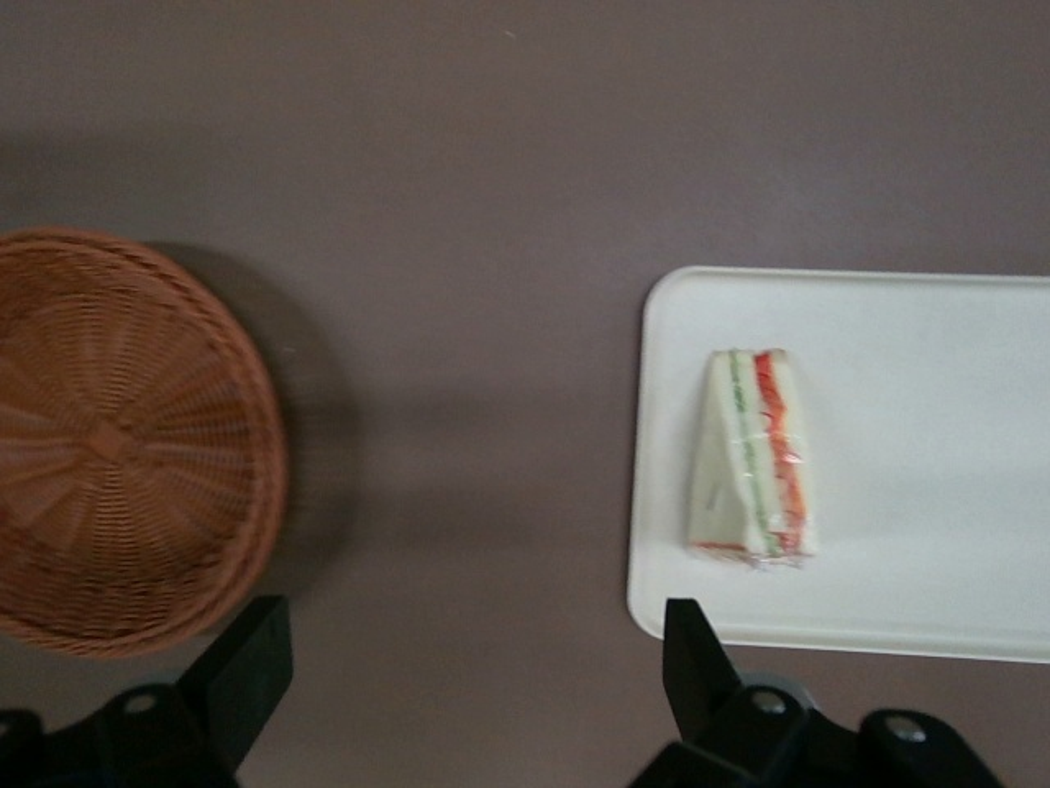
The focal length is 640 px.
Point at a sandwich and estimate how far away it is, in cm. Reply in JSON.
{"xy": [753, 455], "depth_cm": 42.1}
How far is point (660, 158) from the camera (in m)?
0.42
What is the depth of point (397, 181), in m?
0.43
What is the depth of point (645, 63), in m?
0.41
